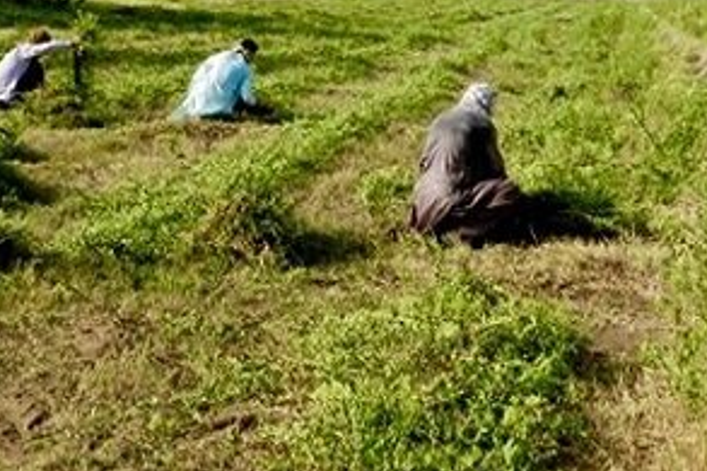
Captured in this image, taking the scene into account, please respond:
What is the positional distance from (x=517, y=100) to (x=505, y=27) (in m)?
14.4

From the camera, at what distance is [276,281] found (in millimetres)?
5923

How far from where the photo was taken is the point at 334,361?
4665mm

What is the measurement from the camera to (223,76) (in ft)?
36.2

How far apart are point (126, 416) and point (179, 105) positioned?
8186 millimetres

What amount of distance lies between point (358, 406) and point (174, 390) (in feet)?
3.05

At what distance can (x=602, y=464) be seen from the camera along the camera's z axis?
13.3 feet

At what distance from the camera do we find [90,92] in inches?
465

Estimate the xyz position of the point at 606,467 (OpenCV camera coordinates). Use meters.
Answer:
(0.94, 0.86, 4.02)

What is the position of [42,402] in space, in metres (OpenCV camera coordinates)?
(-1.35, 0.72, 4.33)

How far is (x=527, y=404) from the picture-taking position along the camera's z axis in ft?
13.9

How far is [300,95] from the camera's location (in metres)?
13.6

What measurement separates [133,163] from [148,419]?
16.4ft

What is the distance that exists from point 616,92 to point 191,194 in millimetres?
8928

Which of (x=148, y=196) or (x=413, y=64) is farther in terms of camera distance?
(x=413, y=64)

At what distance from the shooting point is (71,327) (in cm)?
509

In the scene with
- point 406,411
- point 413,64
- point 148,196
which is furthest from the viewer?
point 413,64

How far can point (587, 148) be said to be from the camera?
9520 millimetres

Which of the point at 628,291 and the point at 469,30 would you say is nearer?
the point at 628,291

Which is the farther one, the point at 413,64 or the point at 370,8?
the point at 370,8

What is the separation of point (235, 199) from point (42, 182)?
2.49 metres

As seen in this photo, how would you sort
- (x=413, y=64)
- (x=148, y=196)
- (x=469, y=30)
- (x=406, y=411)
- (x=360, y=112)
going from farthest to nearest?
(x=469, y=30) > (x=413, y=64) > (x=360, y=112) > (x=148, y=196) > (x=406, y=411)

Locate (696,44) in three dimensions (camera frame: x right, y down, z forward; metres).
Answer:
(7.83, -4.42, 23.91)
